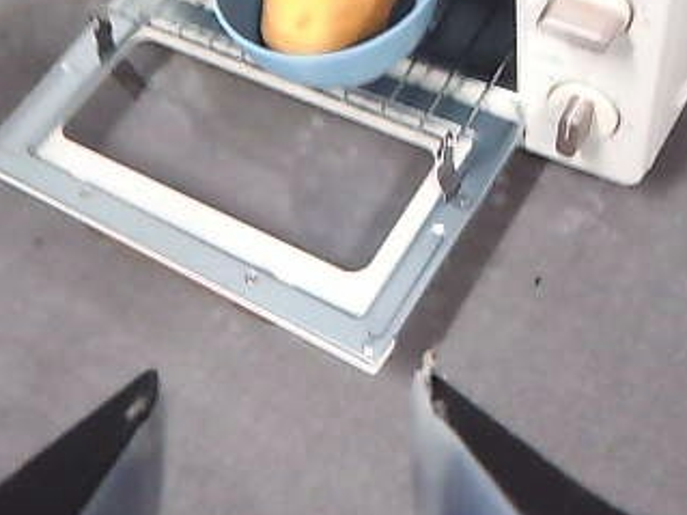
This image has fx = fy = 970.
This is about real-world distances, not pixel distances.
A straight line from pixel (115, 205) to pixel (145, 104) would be 11.3 cm long.
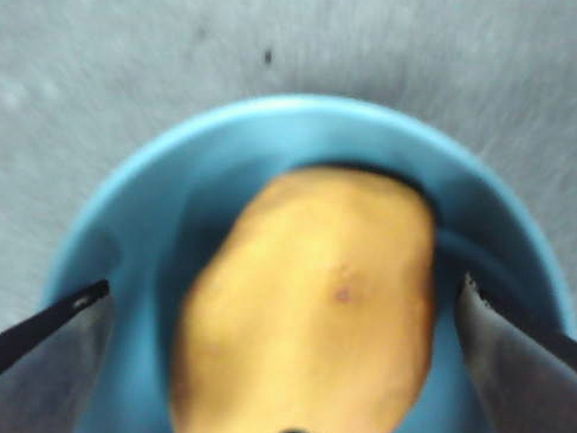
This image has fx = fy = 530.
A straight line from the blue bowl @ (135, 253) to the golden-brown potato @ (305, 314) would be 5.1 cm long.
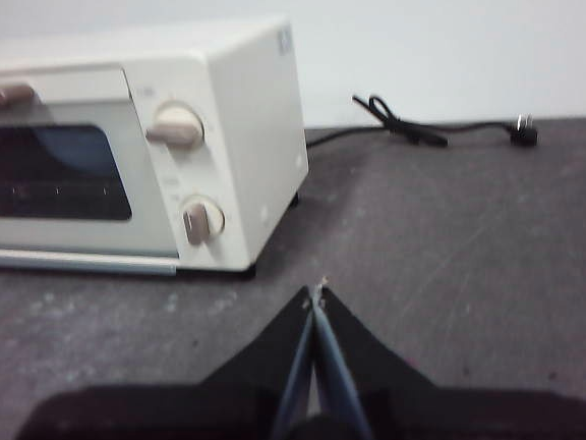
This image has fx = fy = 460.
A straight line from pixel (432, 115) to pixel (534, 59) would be 16.4 cm long.
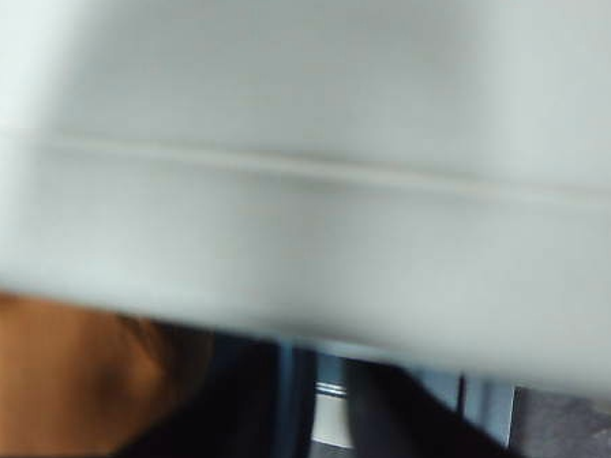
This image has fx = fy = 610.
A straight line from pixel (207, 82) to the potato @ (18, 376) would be 7.5 cm long.
